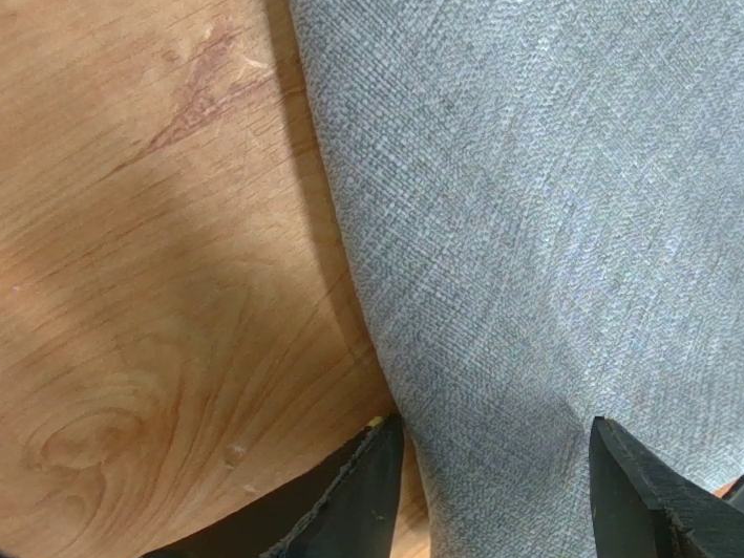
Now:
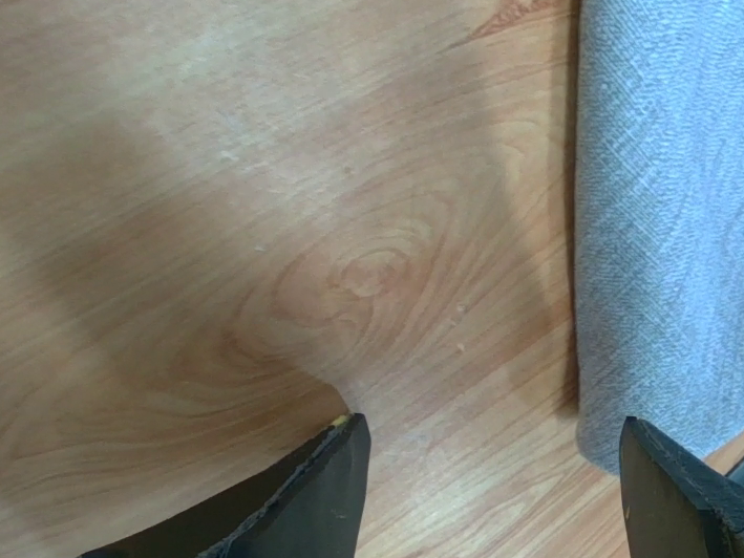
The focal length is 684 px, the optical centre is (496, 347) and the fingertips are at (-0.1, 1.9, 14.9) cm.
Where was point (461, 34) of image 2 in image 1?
[127, 151]
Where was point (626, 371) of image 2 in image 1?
[475, 482]
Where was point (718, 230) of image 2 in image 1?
[577, 314]
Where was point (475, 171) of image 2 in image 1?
[206, 300]
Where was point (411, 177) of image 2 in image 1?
[109, 327]
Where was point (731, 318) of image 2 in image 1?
[619, 413]
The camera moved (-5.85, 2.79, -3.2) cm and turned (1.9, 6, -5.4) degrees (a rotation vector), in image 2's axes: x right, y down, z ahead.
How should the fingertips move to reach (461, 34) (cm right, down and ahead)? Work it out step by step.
In image 1: (127, 151)
Lens distortion: small
Without the rotation = (127, 151) rotated by (-1.9, -6, 5.4) degrees = (54, 125)
Parallax in x = 54 − 461 = -407 px
Pixels from centre = 54 − 496 = -442 px
Depth = (focal length × move right − pixels from centre × move ahead) / parallax = (684 × (-5.85) − (-442) × (-3.2)) / (-407) = (-4001.4 − 1414.4) / (-407) = -5415.8 / (-407) = 13.3 cm
Right of the camera = (x − centre x) × depth / focal length = (461 − 496) × 13.3 / 684 = -0.7 cm
Down from the camera = (y − centre y) × depth / focal length = (34 − 347) × 13.3 / 684 = -6.1 cm
Offset = (right, down, depth) − fingertips = (-0.7, -6.1, 13.3) − (-0.1, 1.9, 14.9) = (-0.6, -8.0, -1.6) cm
Would the fingertips close on that exact spot? no
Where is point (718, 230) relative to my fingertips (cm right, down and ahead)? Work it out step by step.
In image 1: (577, 314)
Lens distortion: small
Without the rotation = (577, 314) rotated by (-1.9, -6, 5.4) degrees = (507, 341)
Parallax in x = 507 − 718 = -211 px
Pixels from centre = 507 − 496 = 11 px
Depth = (focal length × move right − pixels from centre × move ahead) / parallax = (684 × (-5.85) − 11 × (-3.2)) / (-211) = (-4001.4 − (-35.2)) / (-211) = -3966.2 / (-211) = 18.8 cm
Right of the camera = (x − centre x) × depth / focal length = (718 − 496) × 18.8 / 684 = 6.1 cm
Down from the camera = (y − centre y) × depth / focal length = (230 − 347) × 18.8 / 684 = -3.2 cm
Offset = (right, down, depth) − fingertips = (6.1, -3.2, 18.8) − (-0.1, 1.9, 14.9) = (6.2, -5.1, 3.9) cm
Would the fingertips close on that exact spot? no
